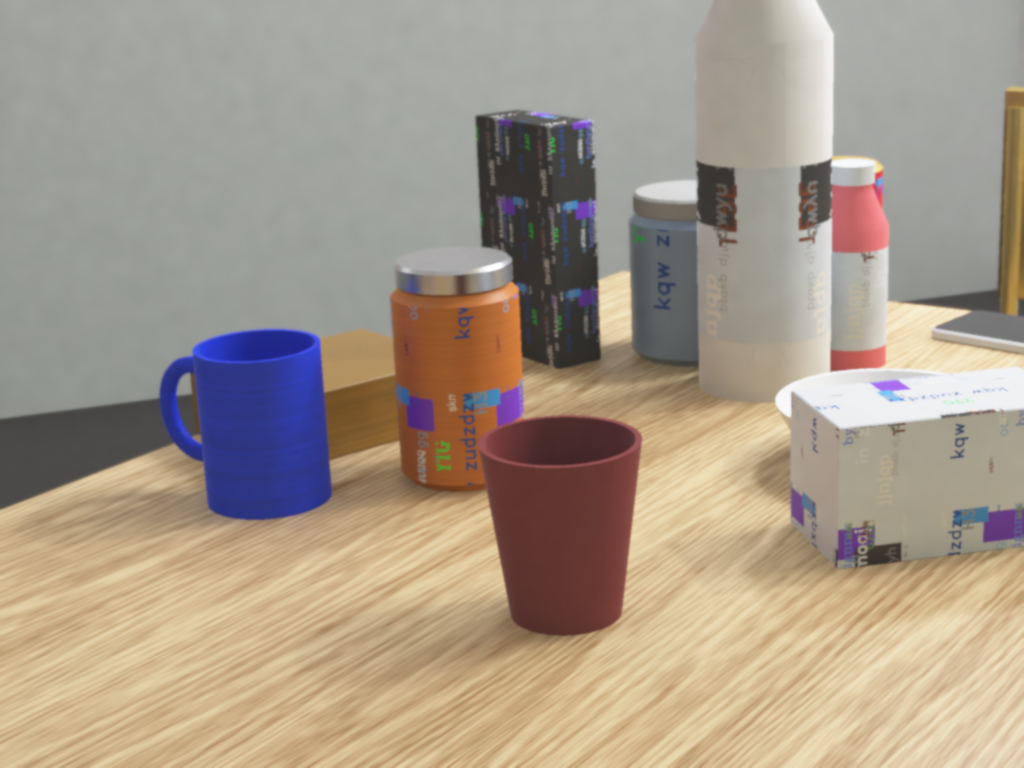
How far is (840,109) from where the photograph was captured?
466.8 cm

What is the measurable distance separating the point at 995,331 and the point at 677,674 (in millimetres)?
581

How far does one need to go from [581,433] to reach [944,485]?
0.186m

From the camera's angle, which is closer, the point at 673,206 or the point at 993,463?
the point at 993,463

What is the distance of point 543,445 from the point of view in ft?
2.746

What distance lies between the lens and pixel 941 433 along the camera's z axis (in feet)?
2.793

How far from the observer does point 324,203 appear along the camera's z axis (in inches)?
168.95

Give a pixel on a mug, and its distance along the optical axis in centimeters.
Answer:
(256, 422), 94.8 centimeters

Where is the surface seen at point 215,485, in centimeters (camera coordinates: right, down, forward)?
(-16.7, 5.7, 97.0)

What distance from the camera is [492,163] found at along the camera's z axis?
1.242 m

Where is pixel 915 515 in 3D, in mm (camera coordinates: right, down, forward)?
(202, 66, 861)

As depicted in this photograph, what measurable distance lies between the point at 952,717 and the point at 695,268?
0.532 meters

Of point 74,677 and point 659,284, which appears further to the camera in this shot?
point 659,284

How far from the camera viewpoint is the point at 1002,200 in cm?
282.8

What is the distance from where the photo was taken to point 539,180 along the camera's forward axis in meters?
1.199

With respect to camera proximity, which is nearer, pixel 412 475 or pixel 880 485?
pixel 880 485

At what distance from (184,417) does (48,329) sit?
0.398 meters

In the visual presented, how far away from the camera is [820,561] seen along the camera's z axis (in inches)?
34.36

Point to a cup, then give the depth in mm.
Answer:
(562, 518), 776 mm
